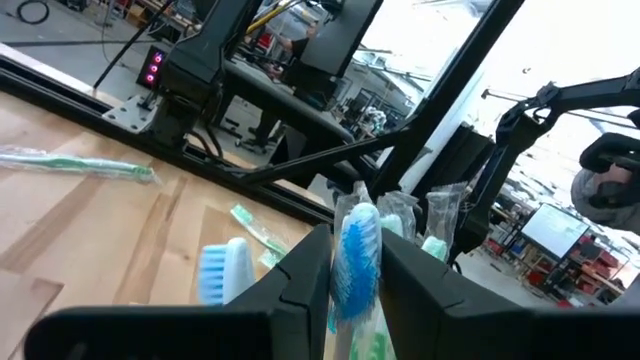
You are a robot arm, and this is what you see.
Of pixel (411, 304) and pixel (115, 203), the one in front from the camera's view is pixel (411, 304).
Pixel (337, 305) is at a depth of 0.089 m.
Pixel (381, 247) sits 0.091 m from the camera.
The vector from pixel (291, 72) to pixel (163, 217) has a length of 0.845 m.
Pixel (327, 101) has a depth from the camera of 1.034 m.
The straight-line distance between pixel (337, 305) and pixel (115, 203) is 0.330 m.
The estimated depth of pixel (291, 72) from the camera is 1.094 m.
Along the camera's viewing axis, pixel (163, 217) is 0.361 m out.
